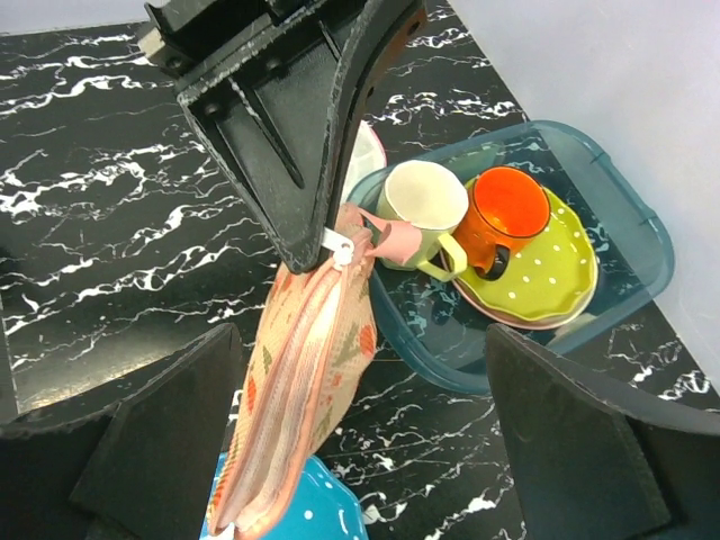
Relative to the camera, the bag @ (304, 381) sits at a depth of 175 mm.
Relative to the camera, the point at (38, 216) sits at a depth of 460 mm.
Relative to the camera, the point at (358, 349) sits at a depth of 207 mm.
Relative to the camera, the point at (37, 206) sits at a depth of 465 mm.
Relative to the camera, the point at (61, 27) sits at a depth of 571 mm.
